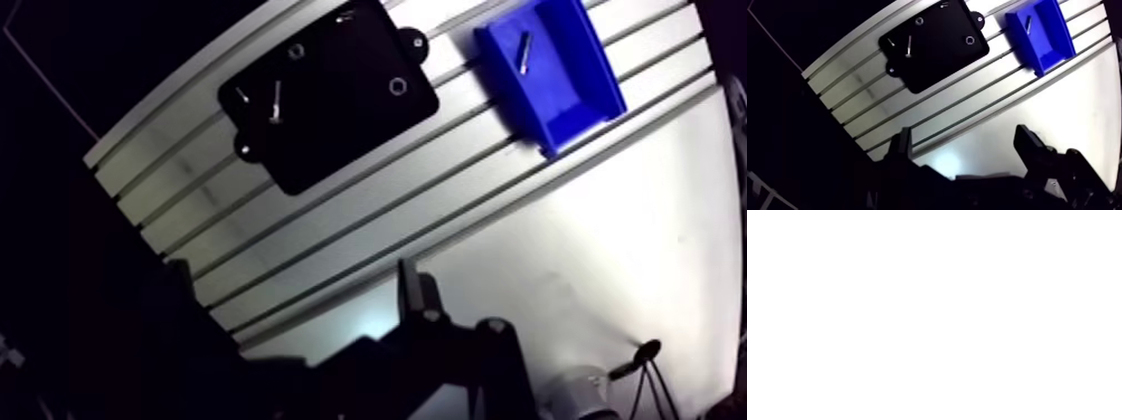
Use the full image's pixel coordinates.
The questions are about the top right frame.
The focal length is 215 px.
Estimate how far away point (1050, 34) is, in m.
0.429
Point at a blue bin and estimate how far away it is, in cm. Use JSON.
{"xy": [1051, 47], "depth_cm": 44.5}
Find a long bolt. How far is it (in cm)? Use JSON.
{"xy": [908, 46], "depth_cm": 43.8}
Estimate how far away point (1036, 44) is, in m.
0.444
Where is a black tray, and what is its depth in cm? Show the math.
Pixel: (939, 61)
Edges: (885, 71), (976, 20)
Size in pixels = √((976 - 885)² + (71 - 20)²) = 104 px
Real size ≈ 22.4 cm
Depth = focal length × real size / size in pixels = 215 × 22.4 / 104 = 46.3 cm
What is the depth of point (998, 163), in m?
0.581
